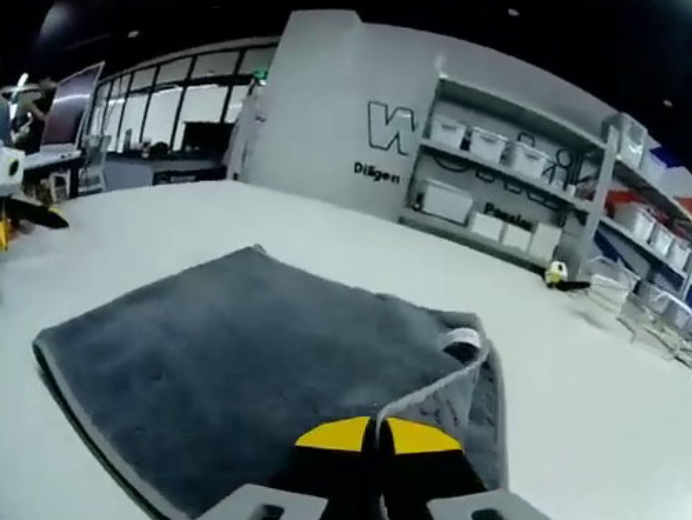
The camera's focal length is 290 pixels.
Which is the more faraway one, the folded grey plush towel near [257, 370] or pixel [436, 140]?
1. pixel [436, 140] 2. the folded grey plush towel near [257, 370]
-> 1.
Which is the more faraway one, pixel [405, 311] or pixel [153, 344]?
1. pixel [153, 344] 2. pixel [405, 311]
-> 2.
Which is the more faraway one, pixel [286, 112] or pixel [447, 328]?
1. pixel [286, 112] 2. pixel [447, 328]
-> 1.
